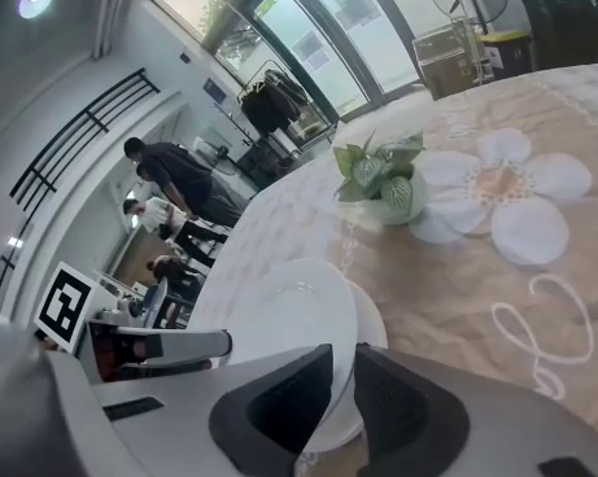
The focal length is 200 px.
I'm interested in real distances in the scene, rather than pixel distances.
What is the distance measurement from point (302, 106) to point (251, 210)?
9.155 feet

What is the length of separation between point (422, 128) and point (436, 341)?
293 millimetres

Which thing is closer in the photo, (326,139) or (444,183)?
(444,183)

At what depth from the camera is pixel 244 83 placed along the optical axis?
2.869 m

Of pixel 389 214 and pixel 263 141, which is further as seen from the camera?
pixel 263 141

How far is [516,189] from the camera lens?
92 mm

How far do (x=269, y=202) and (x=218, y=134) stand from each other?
3885mm

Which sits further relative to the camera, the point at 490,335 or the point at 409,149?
the point at 409,149

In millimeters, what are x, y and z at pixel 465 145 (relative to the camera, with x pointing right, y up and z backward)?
(183, 111, -156)

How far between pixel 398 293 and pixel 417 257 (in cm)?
3.5

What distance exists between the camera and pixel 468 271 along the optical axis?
10.0 cm

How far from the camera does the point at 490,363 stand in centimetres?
6.2

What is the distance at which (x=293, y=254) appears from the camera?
0.901ft

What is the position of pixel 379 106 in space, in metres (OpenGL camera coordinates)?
(1.145, 2.082, -2.488)

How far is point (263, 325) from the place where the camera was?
6.16 inches

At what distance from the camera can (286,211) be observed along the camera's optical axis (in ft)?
1.272

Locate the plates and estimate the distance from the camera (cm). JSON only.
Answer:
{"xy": [300, 306], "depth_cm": 14.2}

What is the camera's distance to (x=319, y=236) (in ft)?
0.843
